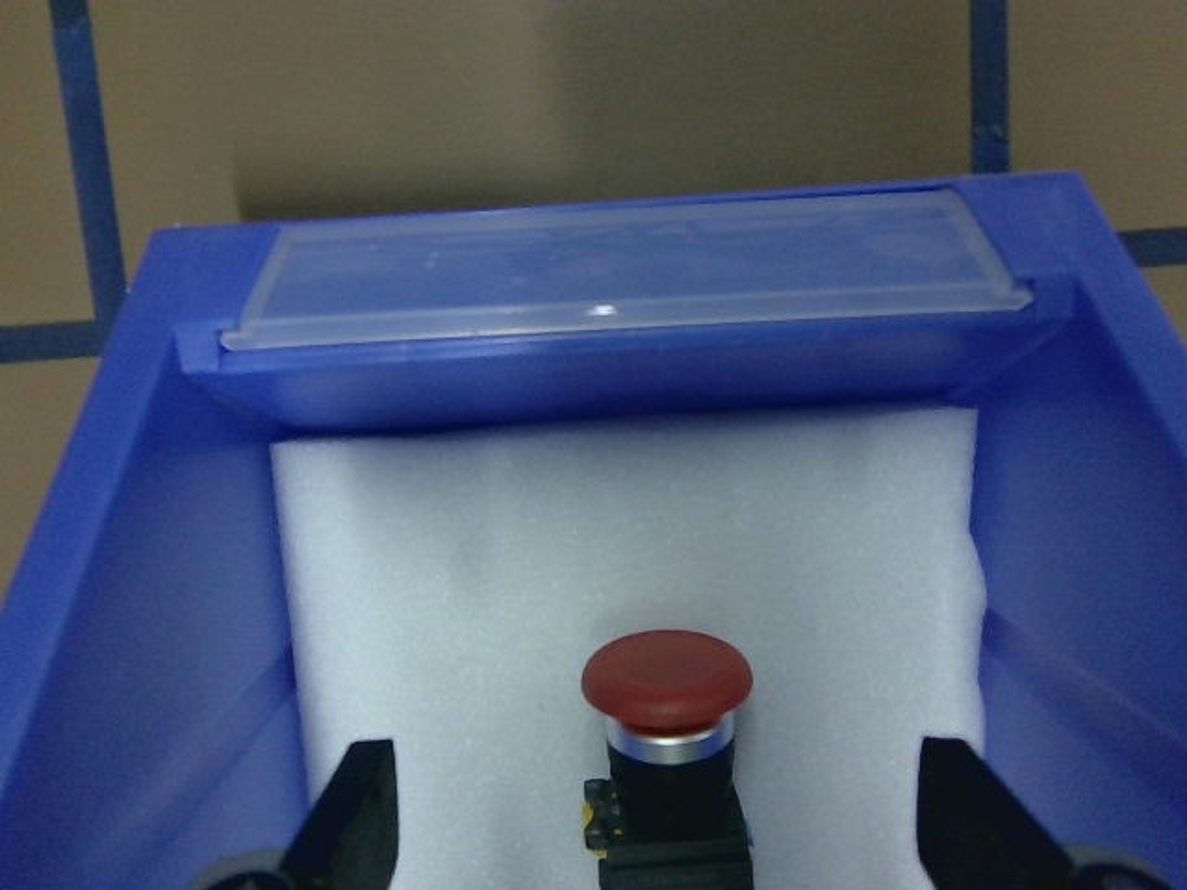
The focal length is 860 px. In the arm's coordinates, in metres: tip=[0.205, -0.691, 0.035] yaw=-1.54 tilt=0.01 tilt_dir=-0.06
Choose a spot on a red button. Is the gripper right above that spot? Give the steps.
Red button: at (661, 681)
Going straight down, the gripper lands at: (659, 717)
Offset right in the picture: about 0.000 m
Offset up in the picture: about 0.005 m
Picture right, in the arm's axes = (cos(yaw), sin(yaw)) = (cos(-1.54), sin(-1.54)) = (0.031, -1.000)
Picture up, in the arm's axes = (-sin(yaw), cos(yaw)) = (1.000, 0.031)
Move = offset right * picture right + offset up * picture up = 0.000 * (0.031, -1.000) + 0.005 * (1.000, 0.031) = (0.005, 0.000) m
Target = tip + move = (0.205, -0.691) + (0.005, 0.000) = (0.210, -0.691) m
Length of the move = sqrt(0.005^2 + 0.000^2) = 0.005 m
Lined up (within 0.02 m)? 0.005 < 0.02, so yes
